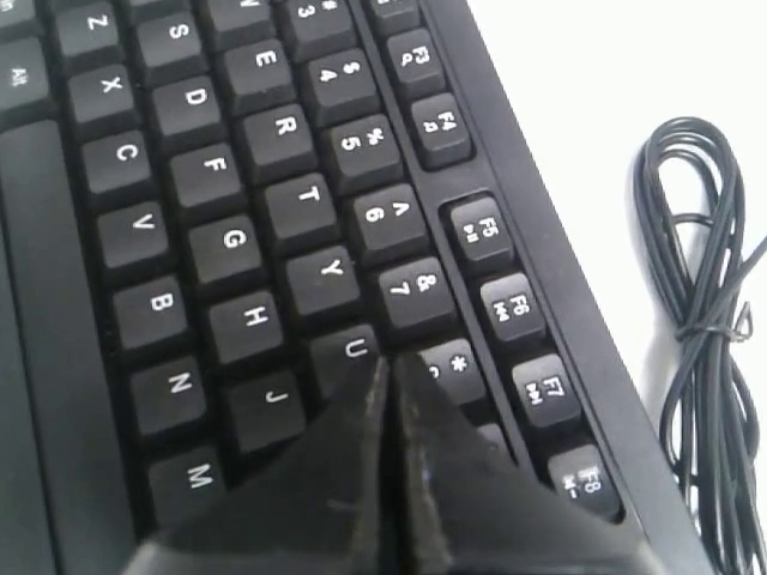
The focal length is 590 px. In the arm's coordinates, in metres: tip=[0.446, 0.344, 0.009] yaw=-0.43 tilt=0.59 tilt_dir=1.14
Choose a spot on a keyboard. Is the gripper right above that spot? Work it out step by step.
Keyboard: pixel (261, 197)
Going straight down, the gripper lands at: (389, 428)
Gap right in the image ≈ -0.030 m
Gap up in the image ≈ 0.050 m
Image right, in the arm's axes = (cos(yaw), sin(yaw)) = (cos(-0.43), sin(-0.43)) = (0.909, -0.417)
Image up, in the arm's axes = (-sin(yaw), cos(yaw)) = (0.417, 0.909)
Move = gap right × image right + gap up × image up = -0.030 × (0.909, -0.417) + 0.050 × (0.417, 0.909) = (-0.006, 0.058) m
Target = tip + move = (0.446, 0.344) + (-0.006, 0.058) = (0.440, 0.402) m
Length of the move = √((-0.006)² + 0.058²) = 0.058 m
Lined up (within 0.02 m)? 0.058 ≥ 0.02, so no
